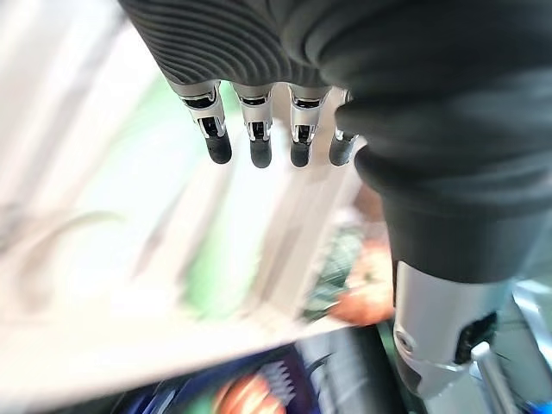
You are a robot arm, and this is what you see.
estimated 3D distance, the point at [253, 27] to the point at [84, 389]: 12 inches
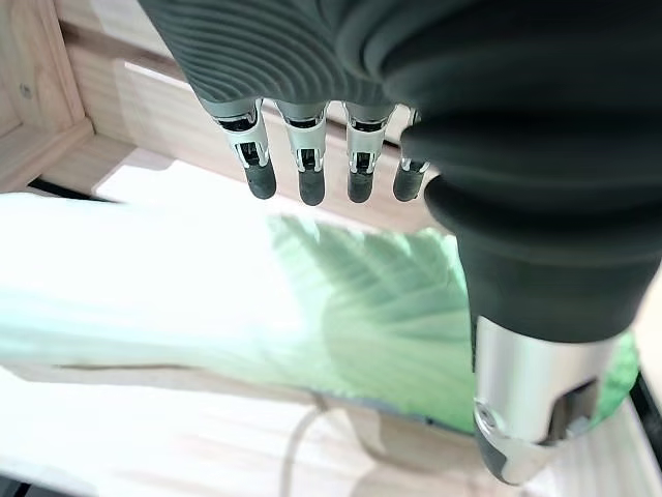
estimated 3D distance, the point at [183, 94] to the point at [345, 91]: 9 inches
